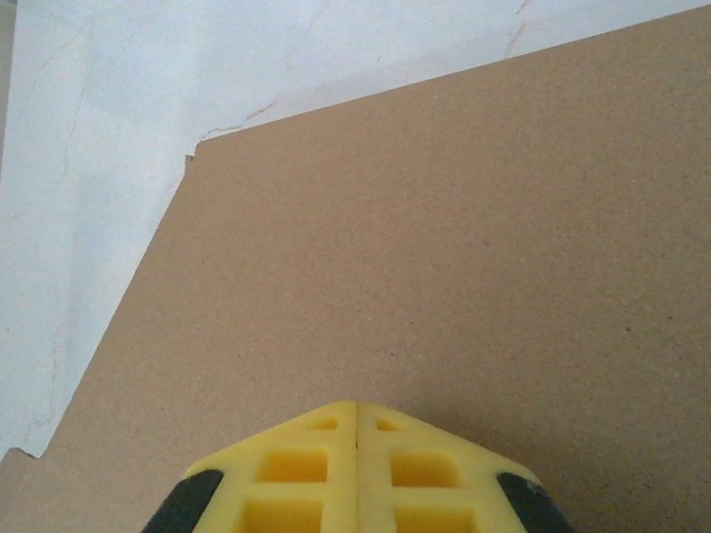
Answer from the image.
Operator: Does the spot at (161, 485) appear closer to the camera than the spot at (671, 94) in this picture?
A: No
B: Yes
Robot: A
Operator: How far away does the spot at (40, 278) sit from the point where this was shot?
A: 0.222 m
B: 0.456 m
Robot: B
Operator: Guess how far the spot at (307, 60) is from the lens.
A: 0.260 m
B: 1.087 m
C: 0.531 m
D: 2.224 m
Robot: A
Operator: Find the depth of the spot at (138, 218).
A: 0.354 m
B: 0.118 m
C: 0.205 m
Robot: A
Operator: What's the straight distance from the spot at (40, 278) over to the spot at (138, 218)?
A: 0.696 m
B: 0.295 m
C: 0.192 m
D: 0.453 m
Robot: C
Operator: How far away from the viewer does the spot at (612, 118) sit?
A: 0.168 m
B: 0.049 m
C: 0.091 m
Robot: C
Operator: If I'm looking through this camera, how far away is the spot at (330, 180)?
A: 0.272 m
B: 0.126 m
C: 0.589 m
Robot: B
Operator: What's the distance between the spot at (307, 60) and the spot at (161, 485)?
A: 0.233 m
B: 0.122 m
Robot: A
